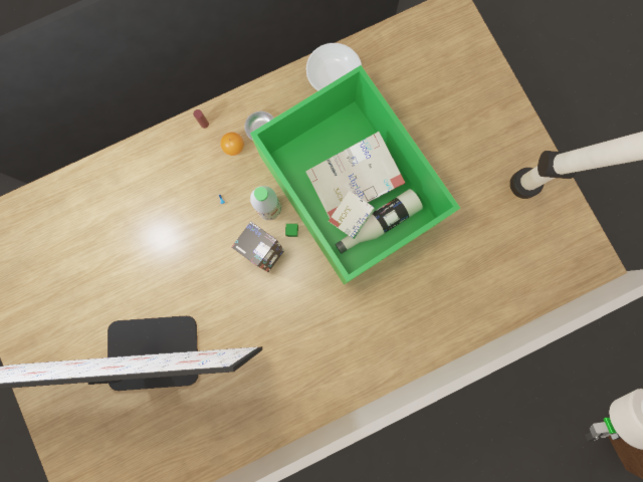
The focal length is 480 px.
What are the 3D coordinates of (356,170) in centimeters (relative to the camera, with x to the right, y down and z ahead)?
(8.4, -17.2, 117.2)

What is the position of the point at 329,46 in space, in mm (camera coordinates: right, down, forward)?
(20, -509, 1264)

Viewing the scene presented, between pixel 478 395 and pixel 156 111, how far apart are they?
1.571 metres

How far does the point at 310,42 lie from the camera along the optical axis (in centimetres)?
176.8

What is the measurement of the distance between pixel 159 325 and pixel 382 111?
0.749 metres

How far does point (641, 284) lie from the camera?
1.049 meters

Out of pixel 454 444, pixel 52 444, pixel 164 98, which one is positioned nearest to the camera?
pixel 52 444

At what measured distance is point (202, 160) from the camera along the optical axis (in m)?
1.260

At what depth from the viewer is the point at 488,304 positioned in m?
1.208

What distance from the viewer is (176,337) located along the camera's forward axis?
119.1 cm

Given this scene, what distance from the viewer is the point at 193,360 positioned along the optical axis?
0.867 m

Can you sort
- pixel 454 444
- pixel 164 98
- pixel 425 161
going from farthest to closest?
pixel 454 444, pixel 164 98, pixel 425 161

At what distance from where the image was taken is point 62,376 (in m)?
0.776

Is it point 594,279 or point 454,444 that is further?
point 454,444

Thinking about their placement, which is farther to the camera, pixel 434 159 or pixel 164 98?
pixel 164 98

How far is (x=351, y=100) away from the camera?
125.6cm

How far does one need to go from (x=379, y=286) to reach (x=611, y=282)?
22.55 inches

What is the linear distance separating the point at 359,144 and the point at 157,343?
69.5 centimetres

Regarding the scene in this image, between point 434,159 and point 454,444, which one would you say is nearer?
point 434,159

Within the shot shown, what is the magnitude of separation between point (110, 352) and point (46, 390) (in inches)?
7.07

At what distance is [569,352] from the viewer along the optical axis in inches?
71.80

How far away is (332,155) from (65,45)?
28.81 inches

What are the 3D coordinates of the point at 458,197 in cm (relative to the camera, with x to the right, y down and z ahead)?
(35.3, -11.2, 124.4)
